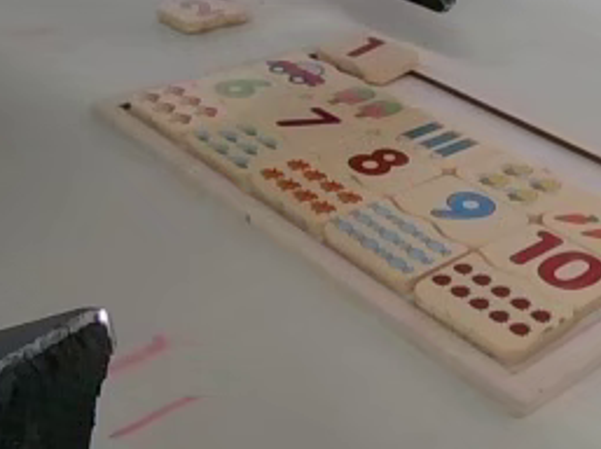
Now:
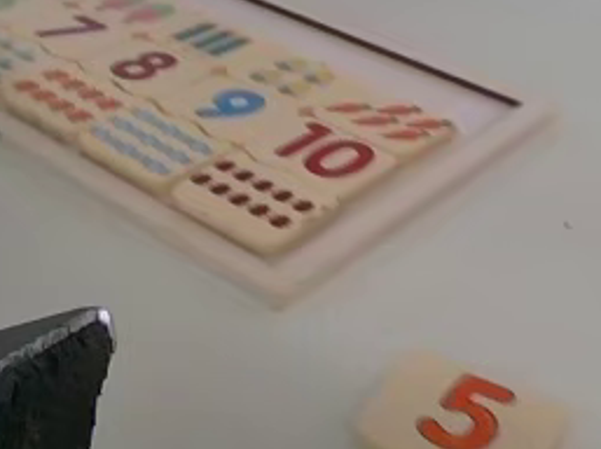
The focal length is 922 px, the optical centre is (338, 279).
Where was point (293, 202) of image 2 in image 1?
[531, 310]
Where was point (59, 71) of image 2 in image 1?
[301, 161]
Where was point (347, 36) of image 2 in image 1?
[565, 144]
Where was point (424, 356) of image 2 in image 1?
out of view
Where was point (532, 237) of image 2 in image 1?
out of view
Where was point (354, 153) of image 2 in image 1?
[585, 265]
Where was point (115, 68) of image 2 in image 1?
[352, 162]
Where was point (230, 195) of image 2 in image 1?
[470, 298]
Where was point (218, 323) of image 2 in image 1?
[467, 427]
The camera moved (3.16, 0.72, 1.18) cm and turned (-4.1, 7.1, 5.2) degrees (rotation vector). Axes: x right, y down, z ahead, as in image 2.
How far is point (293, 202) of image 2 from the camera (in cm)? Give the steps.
In image 1: (531, 310)
Lens distortion: small
Corrected for the turn = (531, 310) rotated by (4.1, -7.1, -5.2) degrees = (413, 232)
Parallax in x = 413 - 293 = 120 px
Pixels from centre = 413 - 338 = 75 px
Depth = (focal length * move right - pixels from centre * move ahead) / parallax = (922 * 3.16 - 75 * 1.18) / 120 = (2913.52 - 88.5) / 120 = 2825.02 / 120 = 23.5 cm
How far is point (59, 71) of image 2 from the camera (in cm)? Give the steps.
In image 1: (301, 161)
Lens distortion: small
Corrected for the turn = (301, 161) rotated by (4.1, -7.1, -5.2) degrees = (170, 100)
Parallax in x = 170 - 59 = 111 px
Pixels from centre = 170 - 338 = -168 px
Depth = (focal length * move right - pixels from centre * move ahead) / parallax = (922 * 3.16 - (-168) * 1.18) / 111 = (2913.52 - (-198.24)) / 111 = 3111.76 / 111 = 28.0 cm
